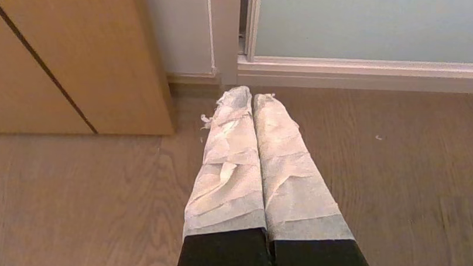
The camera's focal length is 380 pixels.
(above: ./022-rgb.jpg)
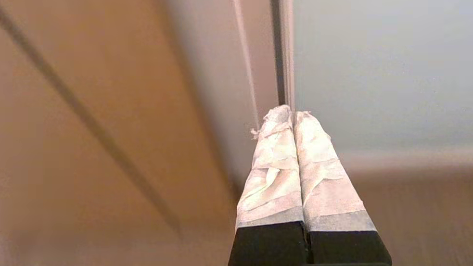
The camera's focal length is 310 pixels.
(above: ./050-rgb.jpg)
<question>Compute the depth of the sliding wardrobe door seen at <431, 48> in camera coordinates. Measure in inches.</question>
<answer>19.3 in</answer>
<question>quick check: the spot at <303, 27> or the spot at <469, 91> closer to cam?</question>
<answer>the spot at <303, 27></answer>
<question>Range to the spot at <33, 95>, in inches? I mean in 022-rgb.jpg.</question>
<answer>22.4 in</answer>
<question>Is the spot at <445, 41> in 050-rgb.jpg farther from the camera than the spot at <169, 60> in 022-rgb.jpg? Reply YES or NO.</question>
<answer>NO</answer>
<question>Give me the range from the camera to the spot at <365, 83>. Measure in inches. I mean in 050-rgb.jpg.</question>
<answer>21.9 in</answer>
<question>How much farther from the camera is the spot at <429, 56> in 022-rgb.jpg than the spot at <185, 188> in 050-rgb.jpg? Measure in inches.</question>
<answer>6.2 in</answer>
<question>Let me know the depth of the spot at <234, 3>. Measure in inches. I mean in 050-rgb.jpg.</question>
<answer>16.7 in</answer>
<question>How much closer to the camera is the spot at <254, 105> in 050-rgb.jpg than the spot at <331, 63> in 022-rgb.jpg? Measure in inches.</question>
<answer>7.0 in</answer>
